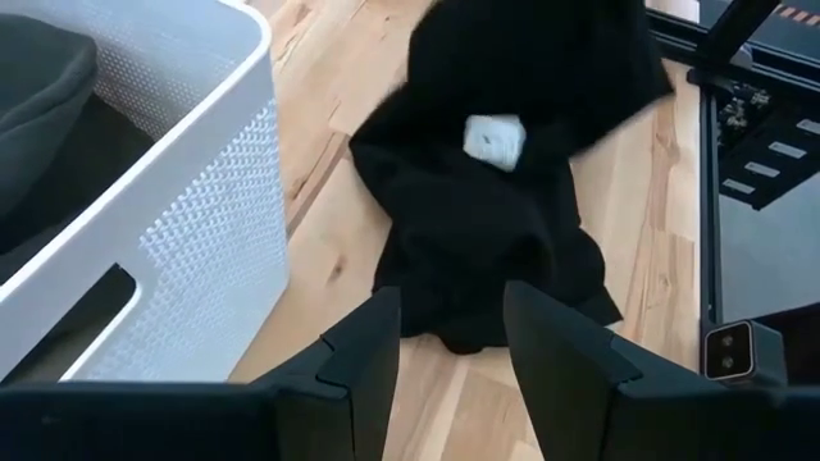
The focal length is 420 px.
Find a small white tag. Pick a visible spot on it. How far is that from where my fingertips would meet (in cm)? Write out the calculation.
Where the fingertips would meet: pixel (452, 306), depth ≈ 11.0 cm
Small white tag: pixel (493, 138), depth ≈ 37.3 cm
Forward = object depth − fingertip depth = 37.3 − 11.0 = 26.3 cm
Right of the fingertips ≈ 6.2 cm
Down from the fingertips ≈ -10.5 cm
Straight-line distance = √(forward² + right² + down²) = √(26.3² + 6.2² + (-10.5)²) = 29.0 cm
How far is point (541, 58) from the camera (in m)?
0.328
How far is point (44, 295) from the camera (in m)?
0.114
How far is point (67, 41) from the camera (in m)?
0.211
